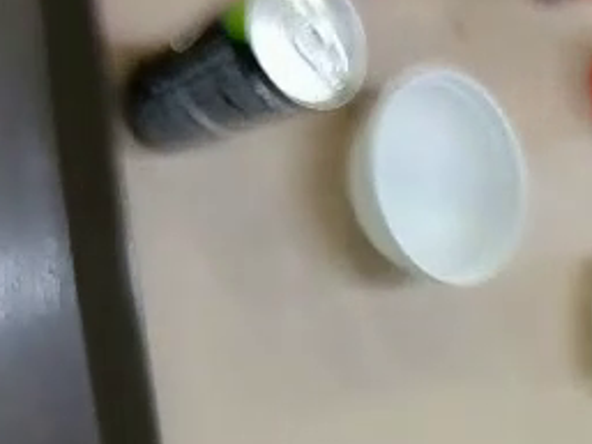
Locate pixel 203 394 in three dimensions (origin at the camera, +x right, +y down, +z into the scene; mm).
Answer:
(-43, 81, 386)

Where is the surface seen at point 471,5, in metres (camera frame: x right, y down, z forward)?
(0.114, -0.142, 0.527)

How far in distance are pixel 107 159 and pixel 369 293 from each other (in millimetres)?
174

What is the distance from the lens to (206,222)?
0.40 m

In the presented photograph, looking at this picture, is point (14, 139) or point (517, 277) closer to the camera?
point (14, 139)

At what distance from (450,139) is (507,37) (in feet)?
0.40

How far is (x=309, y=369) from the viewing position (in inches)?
16.62

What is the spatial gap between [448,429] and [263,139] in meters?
0.20

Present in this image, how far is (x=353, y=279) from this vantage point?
44.4 cm

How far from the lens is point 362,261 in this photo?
450mm

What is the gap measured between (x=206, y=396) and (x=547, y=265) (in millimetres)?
267

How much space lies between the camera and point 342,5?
12.21 inches

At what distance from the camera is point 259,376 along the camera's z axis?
1.328ft

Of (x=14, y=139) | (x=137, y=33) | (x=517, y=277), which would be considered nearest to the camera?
(x=14, y=139)

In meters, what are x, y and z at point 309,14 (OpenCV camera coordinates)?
(0.005, -0.076, 0.300)

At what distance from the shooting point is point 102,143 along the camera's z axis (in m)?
0.34

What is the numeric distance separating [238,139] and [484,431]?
236mm

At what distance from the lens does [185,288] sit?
386mm

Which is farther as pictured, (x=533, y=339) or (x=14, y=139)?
(x=533, y=339)

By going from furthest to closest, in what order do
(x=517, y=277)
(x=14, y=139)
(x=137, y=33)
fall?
(x=517, y=277) → (x=137, y=33) → (x=14, y=139)

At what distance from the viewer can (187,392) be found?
0.38 metres

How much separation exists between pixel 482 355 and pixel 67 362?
26.2 centimetres
